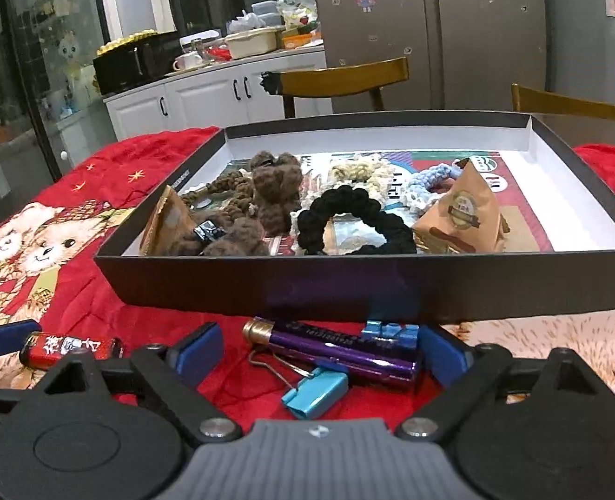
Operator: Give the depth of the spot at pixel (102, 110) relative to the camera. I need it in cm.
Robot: Looks like 187.9 centimeters.
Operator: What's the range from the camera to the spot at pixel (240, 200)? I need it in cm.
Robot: 24.9 centimeters from the camera.
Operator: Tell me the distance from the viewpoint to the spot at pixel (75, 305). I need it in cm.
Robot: The spot at pixel (75, 305) sits about 21.9 centimeters away.
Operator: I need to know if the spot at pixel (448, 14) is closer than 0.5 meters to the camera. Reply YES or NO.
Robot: NO
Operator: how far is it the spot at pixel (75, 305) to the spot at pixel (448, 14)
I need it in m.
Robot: It comes to 1.406 meters.
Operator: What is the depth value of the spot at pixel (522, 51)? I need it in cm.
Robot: Close to 102.9 centimeters.
